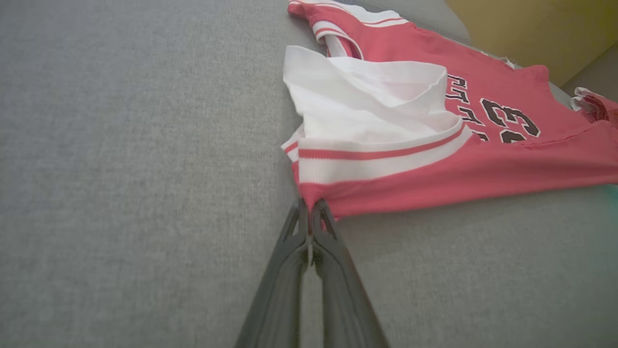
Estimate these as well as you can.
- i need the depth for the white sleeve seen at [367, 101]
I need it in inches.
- 6.2 inches
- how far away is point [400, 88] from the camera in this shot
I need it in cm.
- 17.6 centimeters
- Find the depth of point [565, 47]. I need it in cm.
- 56.4 centimeters
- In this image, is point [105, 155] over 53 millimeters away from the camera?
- yes
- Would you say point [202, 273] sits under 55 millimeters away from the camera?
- no
